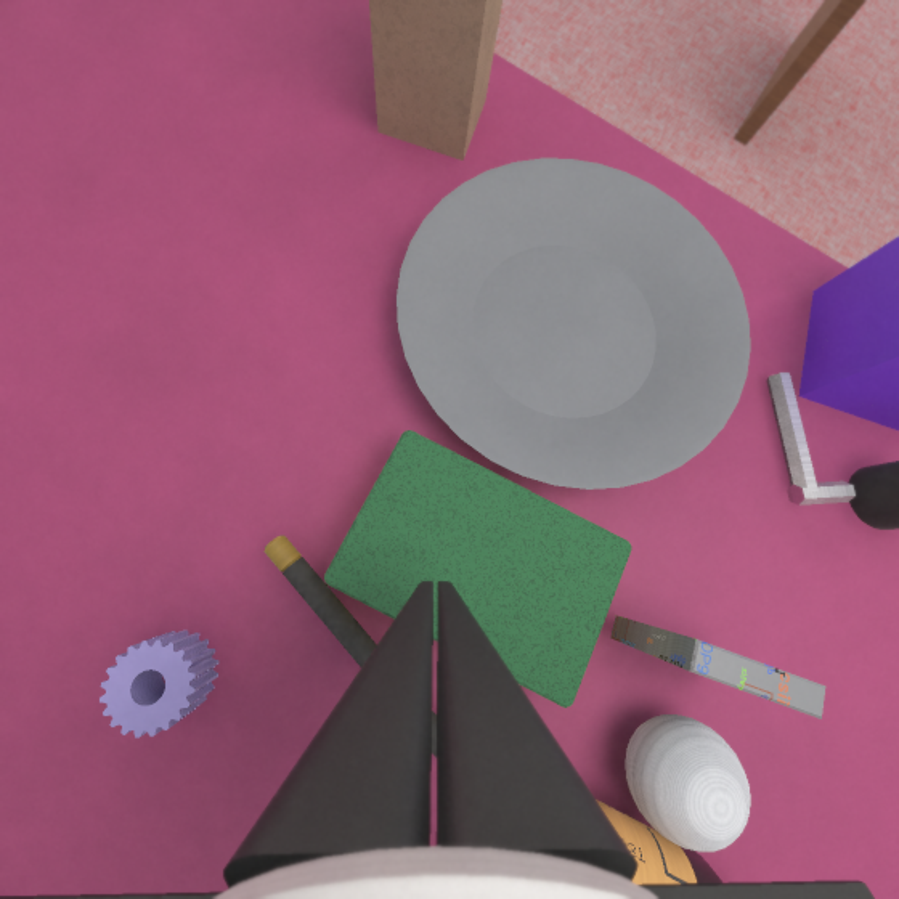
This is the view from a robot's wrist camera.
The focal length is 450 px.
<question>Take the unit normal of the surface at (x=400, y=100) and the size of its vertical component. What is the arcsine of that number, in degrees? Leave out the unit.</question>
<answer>0</answer>
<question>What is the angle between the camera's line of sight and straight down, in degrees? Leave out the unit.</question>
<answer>14</answer>
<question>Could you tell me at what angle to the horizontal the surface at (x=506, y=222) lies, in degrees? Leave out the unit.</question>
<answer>28</answer>
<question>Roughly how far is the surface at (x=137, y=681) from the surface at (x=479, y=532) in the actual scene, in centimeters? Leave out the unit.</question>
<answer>13.0</answer>
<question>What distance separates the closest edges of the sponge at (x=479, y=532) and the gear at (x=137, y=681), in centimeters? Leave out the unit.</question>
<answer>5.2</answer>
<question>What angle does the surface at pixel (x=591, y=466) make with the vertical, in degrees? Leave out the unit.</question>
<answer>61</answer>
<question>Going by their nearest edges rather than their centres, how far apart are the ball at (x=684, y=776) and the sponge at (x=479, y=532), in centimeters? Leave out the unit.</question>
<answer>3.0</answer>
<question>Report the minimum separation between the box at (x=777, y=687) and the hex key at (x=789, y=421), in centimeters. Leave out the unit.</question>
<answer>7.9</answer>
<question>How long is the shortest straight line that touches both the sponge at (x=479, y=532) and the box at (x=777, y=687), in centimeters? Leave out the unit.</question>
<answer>1.5</answer>
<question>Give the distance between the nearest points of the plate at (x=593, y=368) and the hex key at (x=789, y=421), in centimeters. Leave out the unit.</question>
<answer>2.8</answer>
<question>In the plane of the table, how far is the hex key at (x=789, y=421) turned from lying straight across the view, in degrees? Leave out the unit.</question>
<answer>86</answer>
